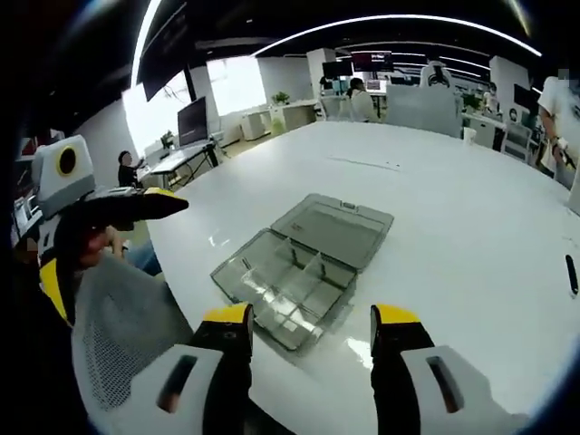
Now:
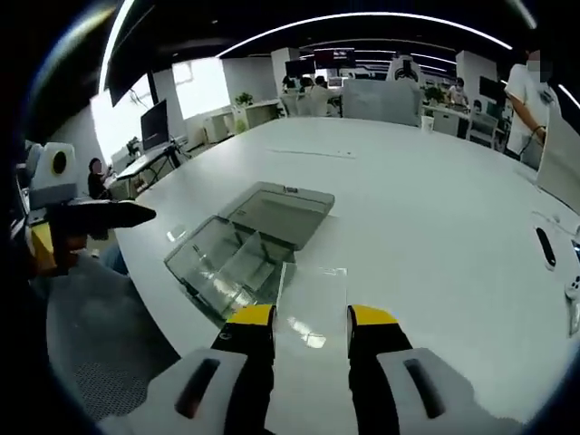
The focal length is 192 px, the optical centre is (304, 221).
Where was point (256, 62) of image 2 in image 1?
[292, 62]
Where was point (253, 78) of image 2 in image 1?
[289, 78]
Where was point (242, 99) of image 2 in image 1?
[279, 98]
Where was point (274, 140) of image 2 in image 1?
[318, 144]
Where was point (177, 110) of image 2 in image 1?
[212, 106]
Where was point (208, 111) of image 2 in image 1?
[245, 109]
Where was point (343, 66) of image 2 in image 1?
[381, 69]
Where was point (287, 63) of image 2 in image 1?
[324, 65]
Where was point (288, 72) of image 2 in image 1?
[325, 73]
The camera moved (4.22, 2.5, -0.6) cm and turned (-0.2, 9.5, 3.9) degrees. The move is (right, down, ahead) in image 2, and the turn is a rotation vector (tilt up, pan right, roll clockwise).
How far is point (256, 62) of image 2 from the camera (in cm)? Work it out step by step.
In image 1: (292, 62)
Lens distortion: too large to triangulate
Estimated depth ~ 439.4 cm
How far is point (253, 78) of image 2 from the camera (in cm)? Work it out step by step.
In image 1: (289, 78)
Lens distortion: too large to triangulate
Estimated depth ~ 457.3 cm
